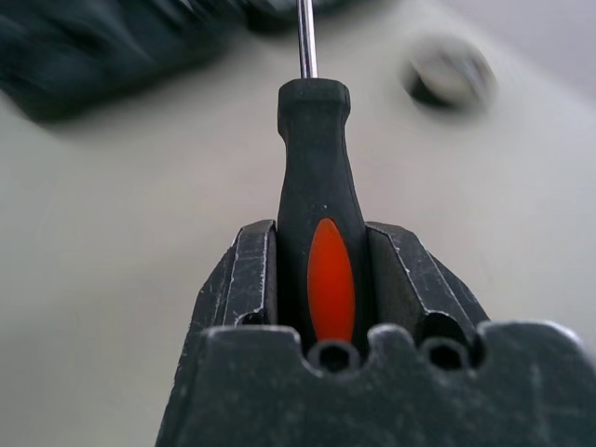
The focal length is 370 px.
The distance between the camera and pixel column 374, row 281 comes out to 8.4 cm.
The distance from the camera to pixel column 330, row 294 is 7.8 cm.
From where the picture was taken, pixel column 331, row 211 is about 8.8 cm away.
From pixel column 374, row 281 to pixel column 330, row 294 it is 1.2 cm.
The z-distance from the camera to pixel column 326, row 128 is 9.8 cm.
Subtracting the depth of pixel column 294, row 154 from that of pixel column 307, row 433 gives -5.0 cm.
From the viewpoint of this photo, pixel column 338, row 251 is 8.3 cm away.
